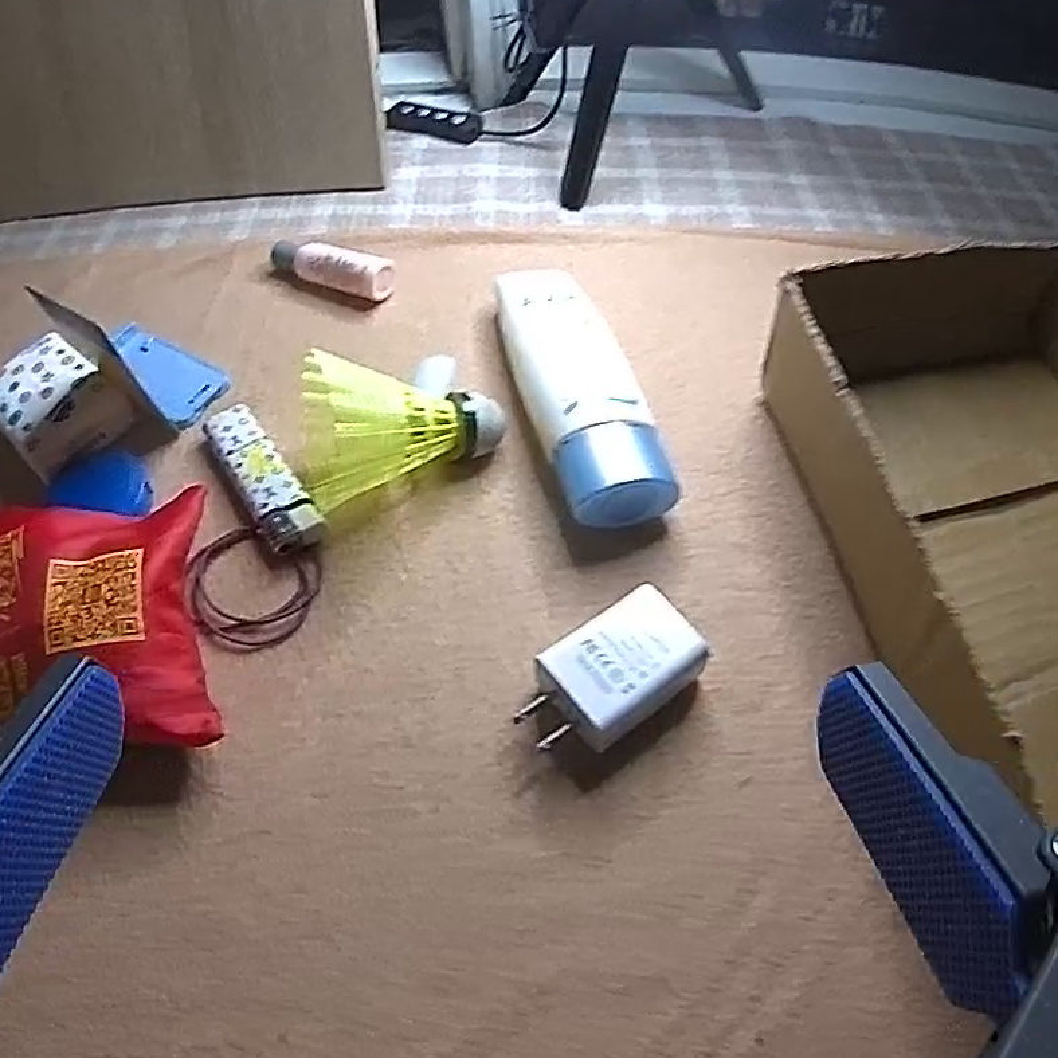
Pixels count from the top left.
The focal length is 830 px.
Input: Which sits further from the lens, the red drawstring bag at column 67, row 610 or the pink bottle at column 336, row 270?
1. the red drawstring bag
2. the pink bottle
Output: 2. the pink bottle
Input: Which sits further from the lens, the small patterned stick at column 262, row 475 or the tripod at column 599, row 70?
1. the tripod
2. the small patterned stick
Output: 1. the tripod
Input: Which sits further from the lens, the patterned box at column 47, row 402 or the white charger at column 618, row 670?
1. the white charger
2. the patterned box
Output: 2. the patterned box
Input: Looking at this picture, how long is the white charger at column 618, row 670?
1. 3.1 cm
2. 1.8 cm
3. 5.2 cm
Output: 3. 5.2 cm
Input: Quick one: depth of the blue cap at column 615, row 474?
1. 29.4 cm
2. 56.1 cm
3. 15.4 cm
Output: 1. 29.4 cm
